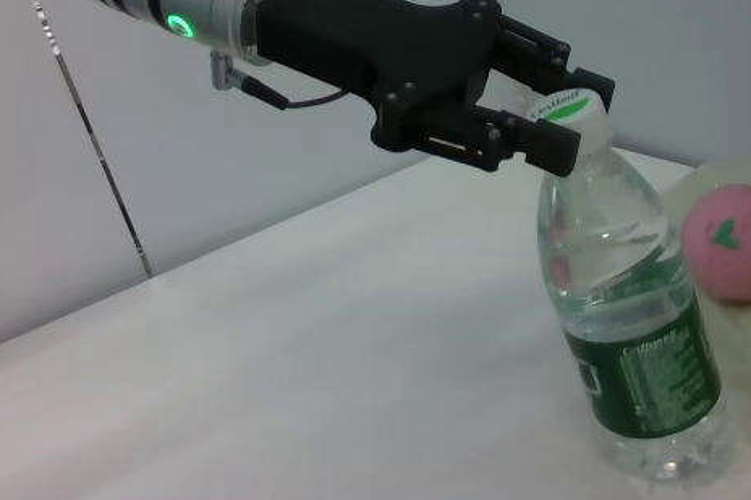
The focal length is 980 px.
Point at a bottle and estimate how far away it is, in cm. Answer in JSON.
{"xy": [619, 285], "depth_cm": 40.2}
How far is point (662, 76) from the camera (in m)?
0.762
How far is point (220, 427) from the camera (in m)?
0.594
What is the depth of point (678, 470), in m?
0.434
